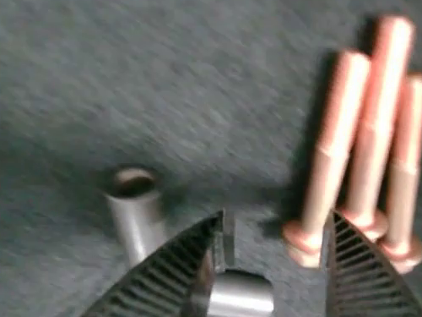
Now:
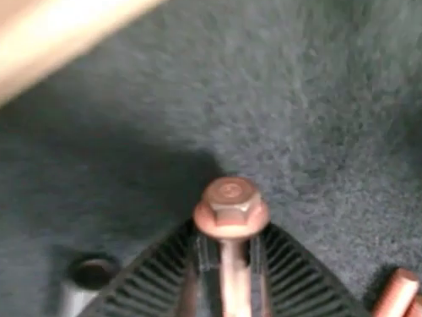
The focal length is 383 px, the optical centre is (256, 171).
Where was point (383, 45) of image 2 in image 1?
out of view
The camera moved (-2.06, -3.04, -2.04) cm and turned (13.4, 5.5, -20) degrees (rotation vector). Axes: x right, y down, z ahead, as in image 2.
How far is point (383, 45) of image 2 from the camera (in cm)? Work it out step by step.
Match in image 1: out of view, so can't triangulate
Depth by eye ≈ 10.0 cm
